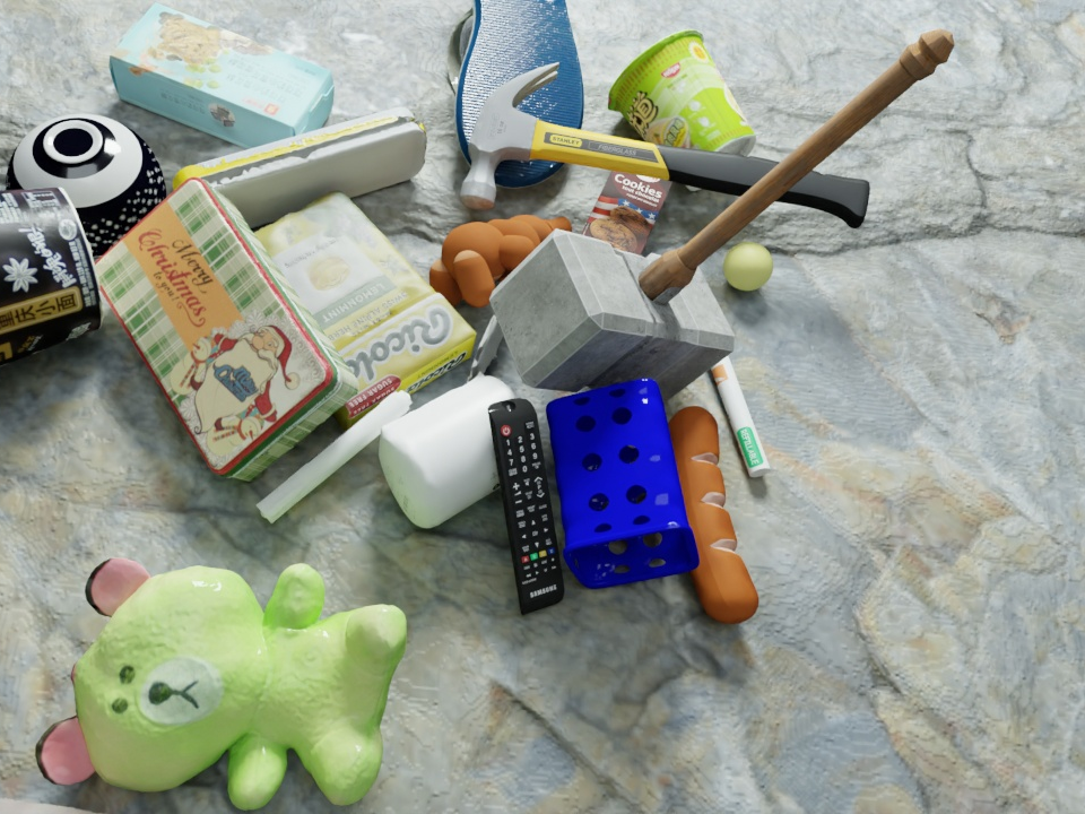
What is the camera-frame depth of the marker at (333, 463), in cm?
72.9
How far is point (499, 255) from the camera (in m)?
0.792
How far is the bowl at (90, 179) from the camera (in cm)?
80.9
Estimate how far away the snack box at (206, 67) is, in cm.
87.9
